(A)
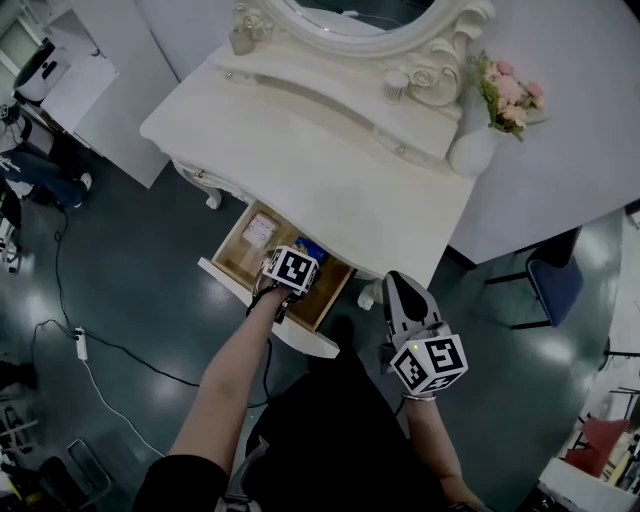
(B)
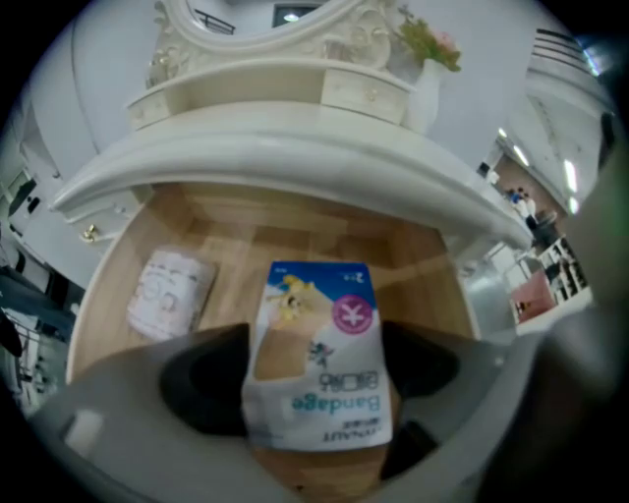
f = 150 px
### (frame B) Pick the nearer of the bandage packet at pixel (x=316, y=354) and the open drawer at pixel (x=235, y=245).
The bandage packet.

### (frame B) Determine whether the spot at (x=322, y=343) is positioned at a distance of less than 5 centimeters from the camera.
No.

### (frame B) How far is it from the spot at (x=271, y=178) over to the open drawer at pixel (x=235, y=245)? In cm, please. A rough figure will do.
13 centimeters.

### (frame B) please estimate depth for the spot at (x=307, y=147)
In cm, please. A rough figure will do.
6 centimeters.

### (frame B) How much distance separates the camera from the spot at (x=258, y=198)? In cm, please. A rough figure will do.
16 centimeters.

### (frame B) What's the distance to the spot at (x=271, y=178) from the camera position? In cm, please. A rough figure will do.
8 centimeters.

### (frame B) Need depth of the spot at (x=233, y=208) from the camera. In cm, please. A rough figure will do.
18 centimeters.

